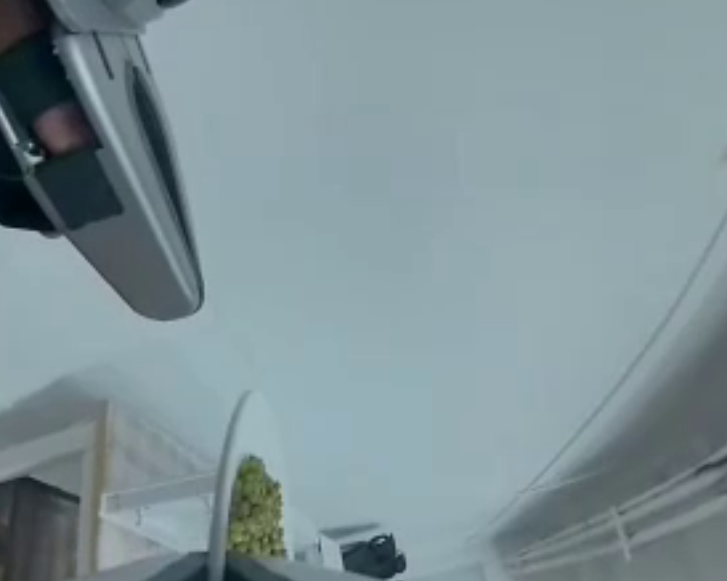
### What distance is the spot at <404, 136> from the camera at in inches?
22.3

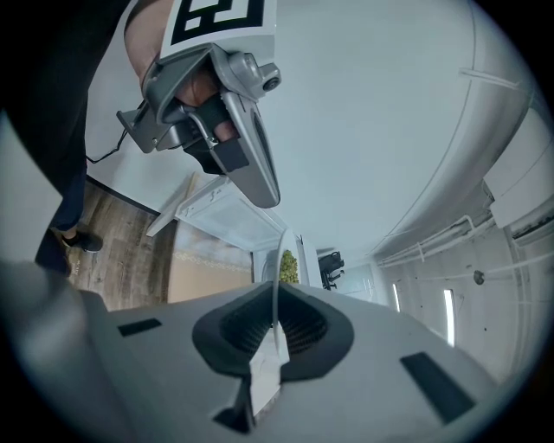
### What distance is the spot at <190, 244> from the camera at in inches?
13.2

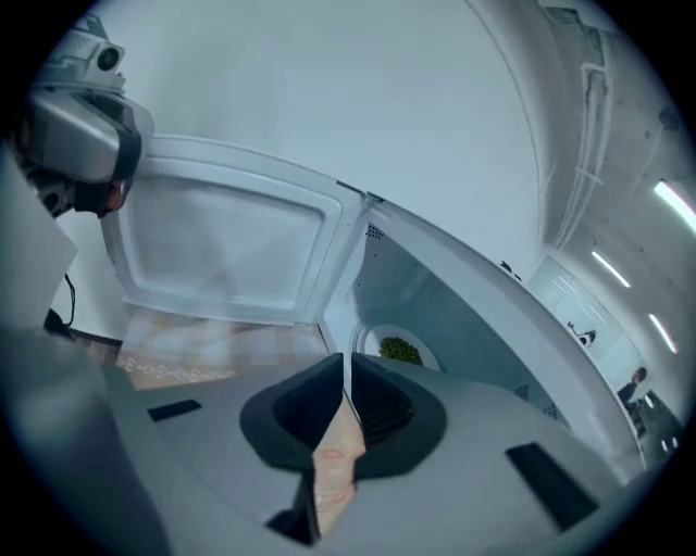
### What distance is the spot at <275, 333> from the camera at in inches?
10.1

